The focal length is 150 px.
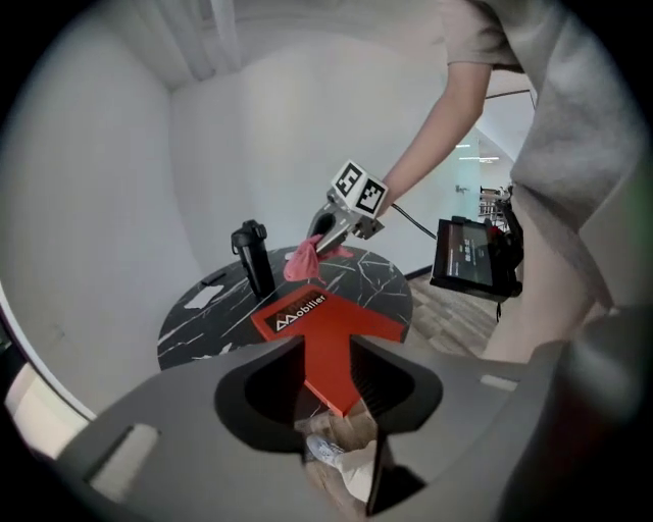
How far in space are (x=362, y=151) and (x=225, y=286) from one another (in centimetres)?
115.2

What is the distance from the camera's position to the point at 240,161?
0.782 meters

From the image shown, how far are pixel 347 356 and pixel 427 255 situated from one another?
1.649 meters

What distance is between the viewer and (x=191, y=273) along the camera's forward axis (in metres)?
0.897

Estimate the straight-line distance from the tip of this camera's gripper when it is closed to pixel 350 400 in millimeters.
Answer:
116

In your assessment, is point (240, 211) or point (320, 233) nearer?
point (320, 233)

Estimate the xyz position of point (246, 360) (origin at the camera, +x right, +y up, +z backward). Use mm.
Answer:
(-41, -52, -67)

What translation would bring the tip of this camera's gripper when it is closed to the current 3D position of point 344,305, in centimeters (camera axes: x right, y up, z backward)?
(3.0, -3.8, -19.8)

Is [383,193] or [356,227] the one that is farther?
[356,227]

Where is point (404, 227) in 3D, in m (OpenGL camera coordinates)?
(0.701, 0.295, -1.272)

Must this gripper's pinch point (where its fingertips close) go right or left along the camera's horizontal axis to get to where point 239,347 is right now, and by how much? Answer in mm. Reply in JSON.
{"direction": "left", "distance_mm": 183}

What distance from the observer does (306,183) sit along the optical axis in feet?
3.054

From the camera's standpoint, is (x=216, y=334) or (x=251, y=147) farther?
(x=251, y=147)

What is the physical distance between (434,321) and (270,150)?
1663 mm

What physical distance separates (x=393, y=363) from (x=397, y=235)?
1385mm

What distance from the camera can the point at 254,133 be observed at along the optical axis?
741 millimetres

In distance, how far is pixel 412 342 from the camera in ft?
2.947

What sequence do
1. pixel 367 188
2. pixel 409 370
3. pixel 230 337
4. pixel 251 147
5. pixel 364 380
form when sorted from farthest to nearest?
pixel 251 147 → pixel 230 337 → pixel 367 188 → pixel 364 380 → pixel 409 370

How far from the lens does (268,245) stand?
101.1 cm

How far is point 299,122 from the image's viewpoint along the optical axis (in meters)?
0.778

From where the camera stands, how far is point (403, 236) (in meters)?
1.301

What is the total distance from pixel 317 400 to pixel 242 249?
0.368m

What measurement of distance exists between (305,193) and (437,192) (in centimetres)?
123.9

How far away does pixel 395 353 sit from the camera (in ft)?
0.244

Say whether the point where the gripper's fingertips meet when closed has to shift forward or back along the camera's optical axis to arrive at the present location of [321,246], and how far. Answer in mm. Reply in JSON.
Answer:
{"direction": "forward", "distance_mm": 196}

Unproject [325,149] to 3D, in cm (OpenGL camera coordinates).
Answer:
(0.1, 73.0, -87.9)

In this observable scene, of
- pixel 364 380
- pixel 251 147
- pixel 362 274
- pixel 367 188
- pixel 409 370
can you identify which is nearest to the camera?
pixel 409 370
